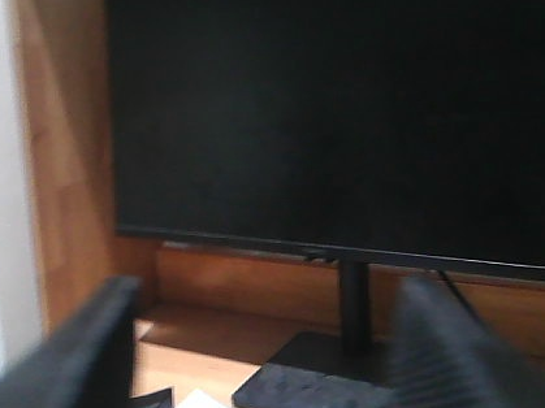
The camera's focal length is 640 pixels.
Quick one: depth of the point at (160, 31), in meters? approx. 0.706 m
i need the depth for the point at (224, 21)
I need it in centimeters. approx. 66.5 cm
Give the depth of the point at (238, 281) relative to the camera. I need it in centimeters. approx. 91.7 cm
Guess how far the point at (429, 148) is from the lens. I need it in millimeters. approx. 587 mm
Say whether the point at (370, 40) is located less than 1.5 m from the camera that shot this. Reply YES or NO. YES
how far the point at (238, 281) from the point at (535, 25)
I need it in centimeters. approx. 53.9 cm
